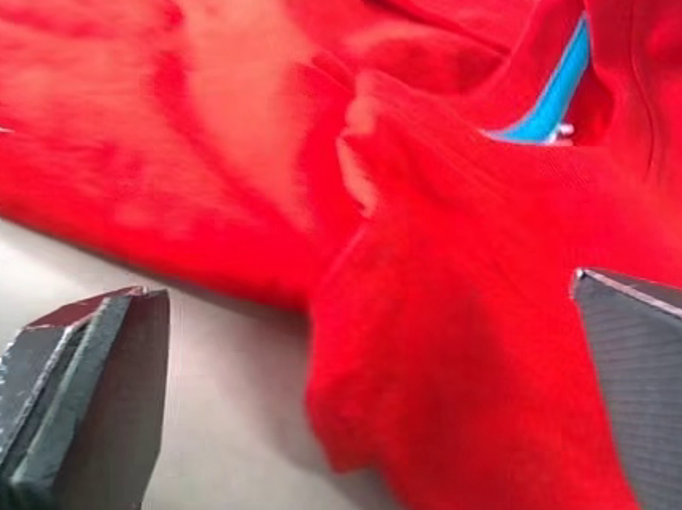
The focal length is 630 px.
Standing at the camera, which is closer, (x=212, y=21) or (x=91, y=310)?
(x=91, y=310)

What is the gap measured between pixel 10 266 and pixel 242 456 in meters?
0.073

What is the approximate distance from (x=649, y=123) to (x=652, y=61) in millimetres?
22

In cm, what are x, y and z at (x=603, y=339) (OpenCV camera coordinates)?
(3.8, 1.2, 9.3)

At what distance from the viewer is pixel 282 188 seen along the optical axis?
0.150m

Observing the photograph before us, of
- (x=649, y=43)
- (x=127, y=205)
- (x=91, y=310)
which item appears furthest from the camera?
(x=649, y=43)

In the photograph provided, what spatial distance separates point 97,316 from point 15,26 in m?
0.153

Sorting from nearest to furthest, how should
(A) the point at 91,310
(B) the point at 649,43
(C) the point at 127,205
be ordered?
(A) the point at 91,310 → (C) the point at 127,205 → (B) the point at 649,43

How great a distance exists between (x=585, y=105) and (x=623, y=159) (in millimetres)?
27

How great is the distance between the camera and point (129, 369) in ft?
0.249

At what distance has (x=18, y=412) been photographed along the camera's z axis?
0.061 meters

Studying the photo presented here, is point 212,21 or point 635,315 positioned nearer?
point 635,315

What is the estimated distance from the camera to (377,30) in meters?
0.228

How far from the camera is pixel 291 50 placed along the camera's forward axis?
19.9 cm

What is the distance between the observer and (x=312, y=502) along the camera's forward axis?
0.125 meters

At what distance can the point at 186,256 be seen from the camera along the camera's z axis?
0.140 meters

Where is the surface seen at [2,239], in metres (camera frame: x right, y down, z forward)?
(-0.083, -0.004, 0.148)

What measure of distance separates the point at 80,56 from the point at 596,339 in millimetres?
163

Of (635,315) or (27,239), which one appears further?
(27,239)

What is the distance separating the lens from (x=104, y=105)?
16.7cm

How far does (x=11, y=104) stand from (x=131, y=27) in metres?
0.057

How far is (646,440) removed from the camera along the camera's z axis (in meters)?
0.081

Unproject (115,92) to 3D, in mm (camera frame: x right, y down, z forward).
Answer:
(-63, -45, 173)
